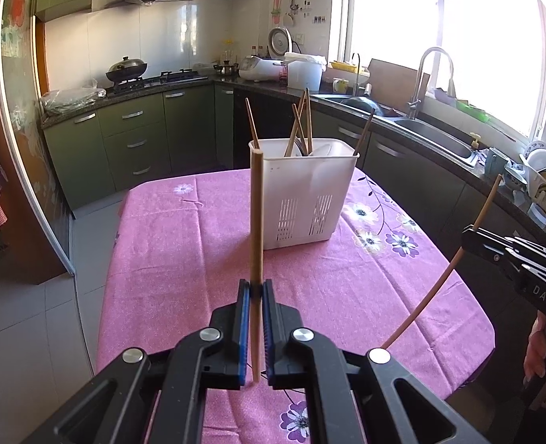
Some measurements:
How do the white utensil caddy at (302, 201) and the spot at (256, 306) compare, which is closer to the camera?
spot at (256, 306)
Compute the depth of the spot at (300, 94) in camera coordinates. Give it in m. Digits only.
1.112
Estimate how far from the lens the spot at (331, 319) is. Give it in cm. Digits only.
29.1
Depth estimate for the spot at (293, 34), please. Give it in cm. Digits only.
146.0
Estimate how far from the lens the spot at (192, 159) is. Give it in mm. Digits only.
1841
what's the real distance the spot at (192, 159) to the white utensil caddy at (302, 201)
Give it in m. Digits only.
1.723
